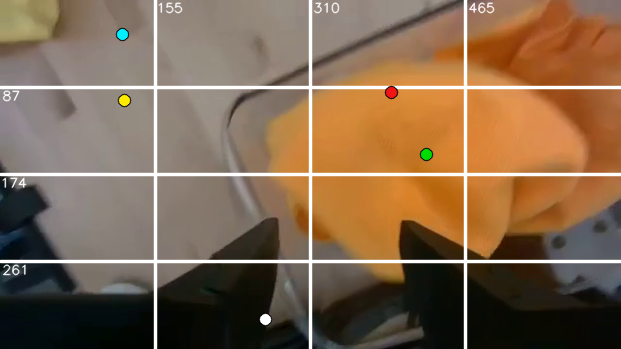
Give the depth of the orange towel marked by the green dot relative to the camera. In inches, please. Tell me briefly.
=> Somewhere near 5.9 inches.
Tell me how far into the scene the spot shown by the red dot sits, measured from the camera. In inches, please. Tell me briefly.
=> 5.8 inches from the camera.
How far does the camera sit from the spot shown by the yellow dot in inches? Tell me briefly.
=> It's 10.2 inches away.
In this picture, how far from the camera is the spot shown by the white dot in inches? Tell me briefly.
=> Roughly 3.4 inches from the viewpoint.
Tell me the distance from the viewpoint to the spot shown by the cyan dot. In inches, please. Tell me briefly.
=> Its depth is about 9.8 inches.
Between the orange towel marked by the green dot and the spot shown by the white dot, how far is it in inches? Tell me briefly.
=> ~4.1 inches
